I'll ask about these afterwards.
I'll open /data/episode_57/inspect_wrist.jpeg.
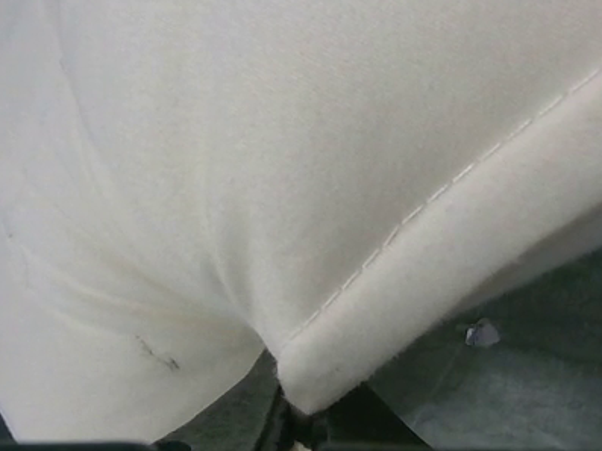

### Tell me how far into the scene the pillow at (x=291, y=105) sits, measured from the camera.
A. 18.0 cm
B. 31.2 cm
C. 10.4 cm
C

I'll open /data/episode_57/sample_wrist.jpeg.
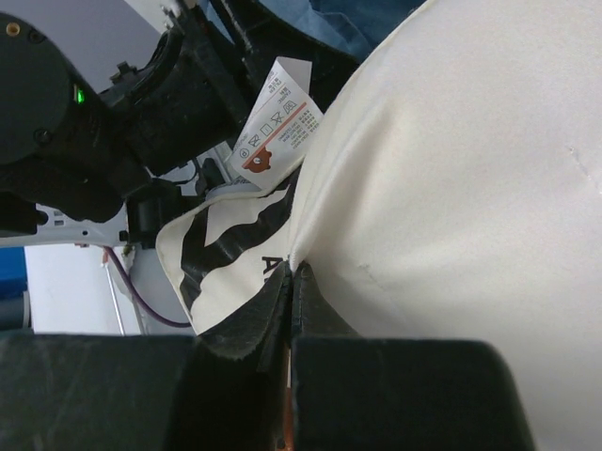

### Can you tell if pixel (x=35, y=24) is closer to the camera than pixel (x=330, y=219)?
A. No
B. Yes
A

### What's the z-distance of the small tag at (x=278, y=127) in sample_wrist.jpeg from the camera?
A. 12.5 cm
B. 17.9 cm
B

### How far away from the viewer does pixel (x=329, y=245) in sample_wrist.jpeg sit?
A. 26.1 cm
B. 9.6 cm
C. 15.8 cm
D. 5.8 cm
C

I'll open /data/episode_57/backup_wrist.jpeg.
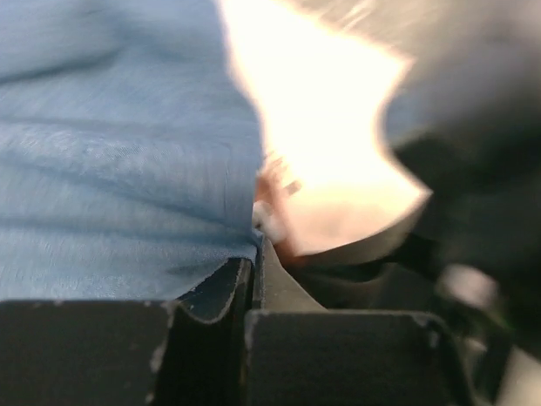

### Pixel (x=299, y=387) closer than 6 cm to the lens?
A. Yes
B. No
A

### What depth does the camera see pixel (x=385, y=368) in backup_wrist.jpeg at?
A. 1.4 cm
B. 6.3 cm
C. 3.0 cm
C

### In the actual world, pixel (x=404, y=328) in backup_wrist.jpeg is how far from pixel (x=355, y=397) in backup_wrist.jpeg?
0.8 cm.

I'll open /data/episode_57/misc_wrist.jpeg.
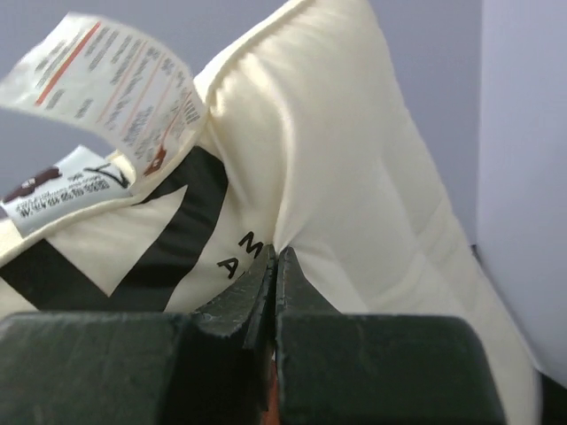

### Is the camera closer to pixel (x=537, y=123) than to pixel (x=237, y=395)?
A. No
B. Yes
A

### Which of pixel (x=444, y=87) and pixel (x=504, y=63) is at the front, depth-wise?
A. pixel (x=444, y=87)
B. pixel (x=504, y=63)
B

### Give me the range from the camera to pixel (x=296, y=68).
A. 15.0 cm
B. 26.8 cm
A

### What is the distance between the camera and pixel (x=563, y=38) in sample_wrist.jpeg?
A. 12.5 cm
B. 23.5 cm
A

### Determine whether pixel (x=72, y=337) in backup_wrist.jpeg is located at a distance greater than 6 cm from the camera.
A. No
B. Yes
A

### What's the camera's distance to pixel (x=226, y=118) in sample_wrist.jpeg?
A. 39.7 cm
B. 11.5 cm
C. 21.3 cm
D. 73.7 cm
C

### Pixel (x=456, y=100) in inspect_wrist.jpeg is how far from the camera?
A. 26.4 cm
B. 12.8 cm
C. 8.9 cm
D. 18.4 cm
C

